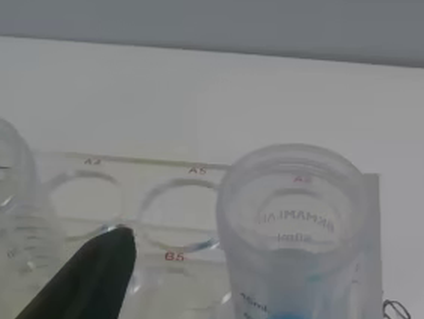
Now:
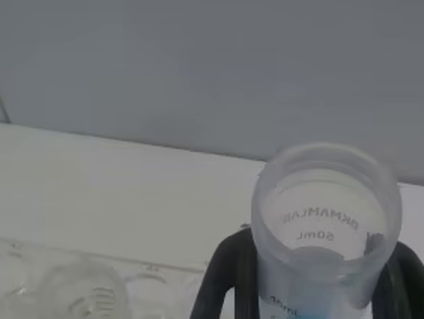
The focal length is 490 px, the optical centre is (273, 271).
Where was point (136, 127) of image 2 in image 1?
[83, 20]
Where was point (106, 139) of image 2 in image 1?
[48, 41]
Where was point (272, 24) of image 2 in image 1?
out of view
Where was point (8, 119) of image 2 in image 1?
out of view
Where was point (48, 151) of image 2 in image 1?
out of view
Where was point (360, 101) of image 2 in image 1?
out of view
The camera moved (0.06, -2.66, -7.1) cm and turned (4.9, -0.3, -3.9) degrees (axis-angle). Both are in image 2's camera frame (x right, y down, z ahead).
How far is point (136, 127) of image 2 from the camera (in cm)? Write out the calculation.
Match in image 1: (83, 20)
Lens distortion: small
Without the rotation = (83, 20) rotated by (-4.9, 0.3, 3.9) degrees = (109, 60)
Disparity in y = 60 - 127 = -67 px
Pixels from centre = 60 - 271 = -211 px
Depth = (focal length × move down - pixels from centre × move ahead) / disparity = (490 × (-2.66) - (-211) × (-7.1)) / (-67) = (-1303.4 - 1498.1) / (-67) = -2801.5 / (-67) = 41.8 cm
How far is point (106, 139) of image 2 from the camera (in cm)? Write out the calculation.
Match in image 1: (48, 41)
Lens distortion: small
Without the rotation = (48, 41) rotated by (-4.9, 0.3, 3.9) degrees = (73, 77)
Disparity in y = 77 - 139 = -62 px
Pixels from centre = 77 - 271 = -194 px
Depth = (focal length × move down - pixels from centre × move ahead) / disparity = (490 × (-2.66) - (-194) × (-7.1)) / (-62) = (-1303.4 - 1377.4) / (-62) = -2680.8 / (-62) = 43.2 cm
